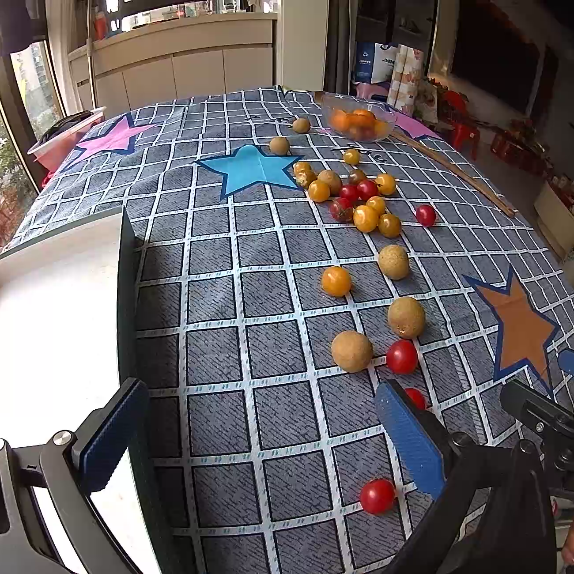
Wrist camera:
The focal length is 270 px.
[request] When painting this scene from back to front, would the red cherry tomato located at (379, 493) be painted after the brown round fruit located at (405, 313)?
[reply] yes
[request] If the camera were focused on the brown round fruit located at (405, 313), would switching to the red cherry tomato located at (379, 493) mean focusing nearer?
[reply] yes
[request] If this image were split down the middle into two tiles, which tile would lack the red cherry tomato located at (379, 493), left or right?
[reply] left
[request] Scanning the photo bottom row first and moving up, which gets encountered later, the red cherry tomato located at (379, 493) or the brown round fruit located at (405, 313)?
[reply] the brown round fruit
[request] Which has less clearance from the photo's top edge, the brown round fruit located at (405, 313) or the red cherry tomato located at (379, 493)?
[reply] the brown round fruit
